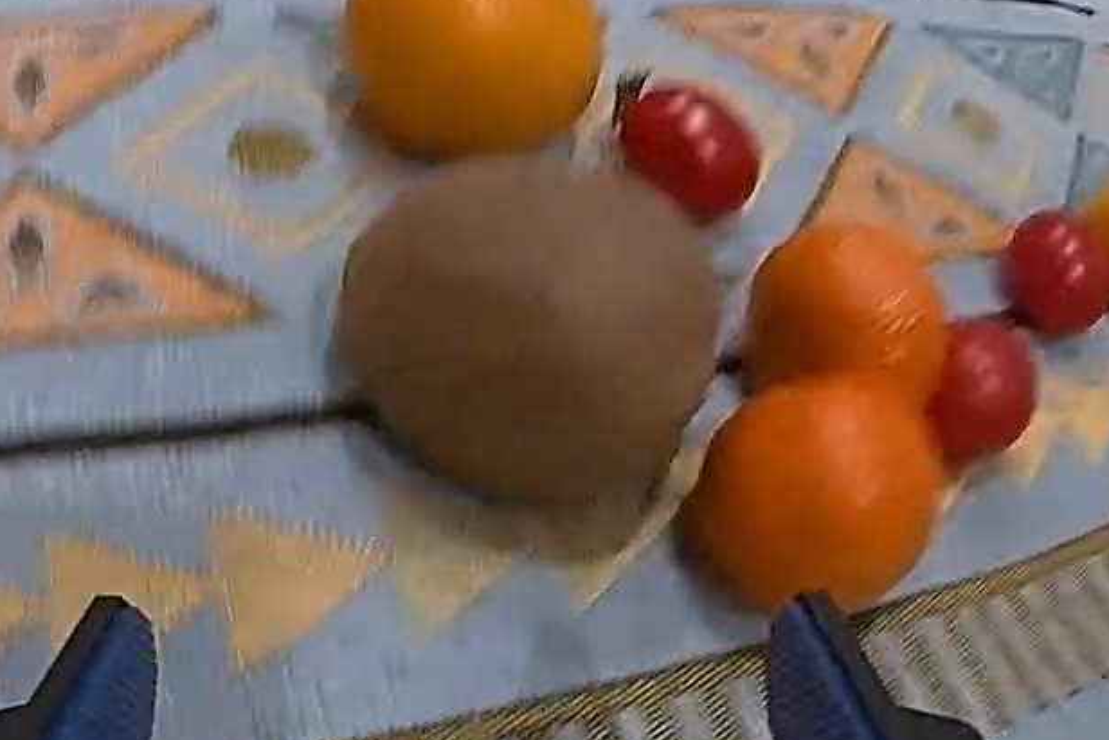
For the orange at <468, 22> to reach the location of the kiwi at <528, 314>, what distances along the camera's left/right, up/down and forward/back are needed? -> Right 8 millimeters; down 57 millimeters; back 48 millimeters
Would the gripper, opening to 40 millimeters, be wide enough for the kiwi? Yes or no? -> No
